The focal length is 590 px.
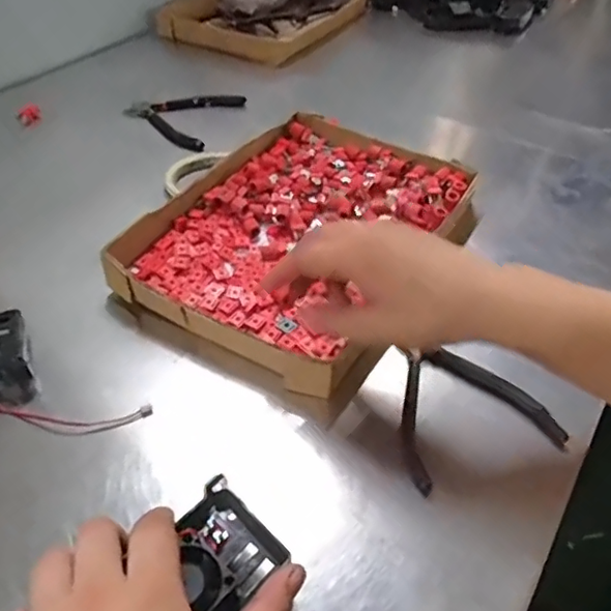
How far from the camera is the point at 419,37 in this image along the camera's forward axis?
3.418 feet

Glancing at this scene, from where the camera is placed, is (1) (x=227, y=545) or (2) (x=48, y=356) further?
(2) (x=48, y=356)

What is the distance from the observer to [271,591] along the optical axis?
29.8cm

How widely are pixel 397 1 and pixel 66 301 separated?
75.6 centimetres

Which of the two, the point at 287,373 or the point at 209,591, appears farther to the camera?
the point at 287,373

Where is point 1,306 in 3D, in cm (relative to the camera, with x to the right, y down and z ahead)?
(-33.1, 0.1, 64.6)

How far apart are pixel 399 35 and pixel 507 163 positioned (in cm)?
50.5

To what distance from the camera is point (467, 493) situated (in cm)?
39.2

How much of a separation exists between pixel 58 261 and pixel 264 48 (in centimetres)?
45.0

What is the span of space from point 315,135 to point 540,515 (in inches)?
17.84

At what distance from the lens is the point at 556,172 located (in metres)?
0.669

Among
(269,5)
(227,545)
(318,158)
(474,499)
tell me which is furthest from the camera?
(269,5)

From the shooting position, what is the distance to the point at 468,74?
1090 millimetres

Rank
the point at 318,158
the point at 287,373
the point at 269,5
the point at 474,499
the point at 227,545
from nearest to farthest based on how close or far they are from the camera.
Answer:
the point at 227,545 → the point at 474,499 → the point at 287,373 → the point at 318,158 → the point at 269,5

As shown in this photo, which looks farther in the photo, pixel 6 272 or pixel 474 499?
pixel 6 272

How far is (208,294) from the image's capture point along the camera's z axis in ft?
1.636

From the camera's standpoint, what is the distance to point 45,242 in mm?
719

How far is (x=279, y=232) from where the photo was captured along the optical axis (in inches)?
22.11

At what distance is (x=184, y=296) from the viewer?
0.495 m

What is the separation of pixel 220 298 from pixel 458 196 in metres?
0.249

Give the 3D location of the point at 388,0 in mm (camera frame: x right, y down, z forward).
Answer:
(146, -533, 1036)

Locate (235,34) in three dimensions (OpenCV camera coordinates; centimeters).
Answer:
(-10.7, -41.4, 90.7)

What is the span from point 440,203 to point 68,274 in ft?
1.474
